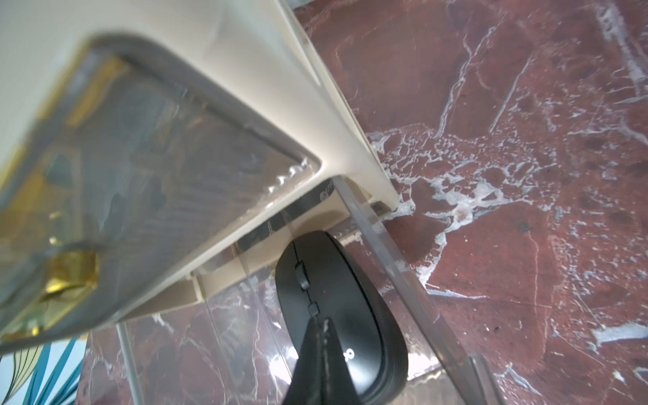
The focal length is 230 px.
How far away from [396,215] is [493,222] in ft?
0.260

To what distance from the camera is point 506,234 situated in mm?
187

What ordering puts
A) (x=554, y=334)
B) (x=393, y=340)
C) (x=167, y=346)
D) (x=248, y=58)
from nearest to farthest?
1. (x=248, y=58)
2. (x=393, y=340)
3. (x=554, y=334)
4. (x=167, y=346)

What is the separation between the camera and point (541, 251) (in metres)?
0.176

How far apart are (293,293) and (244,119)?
4.33 inches

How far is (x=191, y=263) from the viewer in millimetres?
122

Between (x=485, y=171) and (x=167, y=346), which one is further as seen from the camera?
(x=167, y=346)

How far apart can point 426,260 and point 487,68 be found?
0.576 feet

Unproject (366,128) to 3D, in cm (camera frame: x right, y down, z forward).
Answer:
(5.4, -7.4, 25.7)

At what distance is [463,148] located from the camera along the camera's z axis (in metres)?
0.210

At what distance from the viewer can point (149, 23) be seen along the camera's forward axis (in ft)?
0.139

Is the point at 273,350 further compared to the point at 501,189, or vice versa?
the point at 273,350

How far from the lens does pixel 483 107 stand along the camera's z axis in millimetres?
208

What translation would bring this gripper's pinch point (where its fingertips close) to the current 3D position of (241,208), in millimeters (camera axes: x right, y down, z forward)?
(-33, -47, 0)

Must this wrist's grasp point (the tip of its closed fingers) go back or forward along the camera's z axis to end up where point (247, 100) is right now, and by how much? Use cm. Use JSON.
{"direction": "back", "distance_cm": 3.8}

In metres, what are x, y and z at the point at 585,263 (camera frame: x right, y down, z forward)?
(0.194, 0.044, 0.164)

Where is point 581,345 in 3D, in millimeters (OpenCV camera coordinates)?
(185, 96, 160)

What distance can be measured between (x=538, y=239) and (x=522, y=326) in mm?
64

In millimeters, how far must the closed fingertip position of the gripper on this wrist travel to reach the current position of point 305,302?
41

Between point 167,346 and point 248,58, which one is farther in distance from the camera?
point 167,346

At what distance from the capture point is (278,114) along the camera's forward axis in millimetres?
63

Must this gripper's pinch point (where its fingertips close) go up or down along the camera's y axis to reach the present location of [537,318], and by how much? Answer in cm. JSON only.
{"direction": "down", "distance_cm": 3.4}

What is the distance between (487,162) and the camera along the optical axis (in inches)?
7.88

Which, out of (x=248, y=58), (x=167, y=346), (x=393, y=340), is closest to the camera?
(x=248, y=58)

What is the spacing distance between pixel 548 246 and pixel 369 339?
0.165m

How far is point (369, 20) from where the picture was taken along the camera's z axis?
0.275 m

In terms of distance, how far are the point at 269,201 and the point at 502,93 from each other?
23.1cm
